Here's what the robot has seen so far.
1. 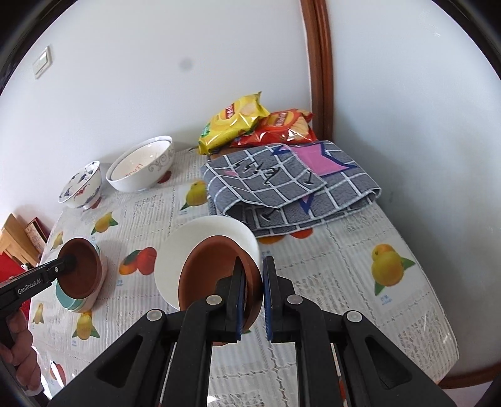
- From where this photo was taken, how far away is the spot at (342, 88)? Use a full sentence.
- Looking through the camera, the spot at (342, 88) is about 40.9 centimetres away.
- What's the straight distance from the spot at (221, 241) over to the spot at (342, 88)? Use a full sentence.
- From the spot at (221, 241) to the spot at (342, 88) it is 52.9 centimetres.
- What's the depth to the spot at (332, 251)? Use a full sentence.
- The z-distance from the camera to the spot at (332, 251) is 24.2 centimetres.
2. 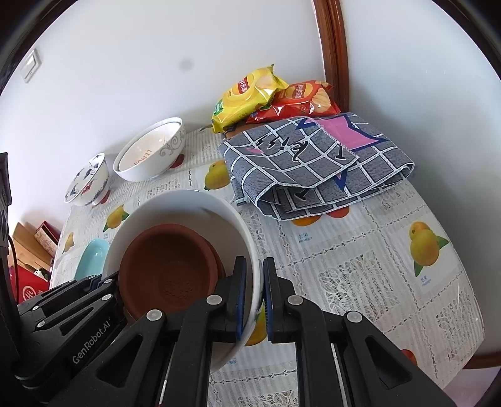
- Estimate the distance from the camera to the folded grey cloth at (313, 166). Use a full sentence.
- Seen from the camera, the folded grey cloth at (313, 166) lies at a depth of 25.8 centimetres.
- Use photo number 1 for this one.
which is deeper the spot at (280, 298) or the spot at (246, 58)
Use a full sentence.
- Between the spot at (280, 298) and the spot at (246, 58), the object deeper in the scene is the spot at (246, 58).
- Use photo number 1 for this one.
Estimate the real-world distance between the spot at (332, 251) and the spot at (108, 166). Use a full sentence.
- The direct distance between the spot at (332, 251) and the spot at (108, 166) works out to 66.6 centimetres.
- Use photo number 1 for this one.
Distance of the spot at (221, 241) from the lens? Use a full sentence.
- The estimated depth of the spot at (221, 241) from the camera is 12.4 centimetres.
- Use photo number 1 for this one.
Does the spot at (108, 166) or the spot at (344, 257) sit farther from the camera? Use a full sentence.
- As for the spot at (108, 166) and the spot at (344, 257), the farther away is the spot at (108, 166).
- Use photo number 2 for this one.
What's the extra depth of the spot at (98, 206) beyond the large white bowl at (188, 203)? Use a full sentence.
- Behind the large white bowl at (188, 203), at a greater camera distance, sits the spot at (98, 206), by 26.7 centimetres.
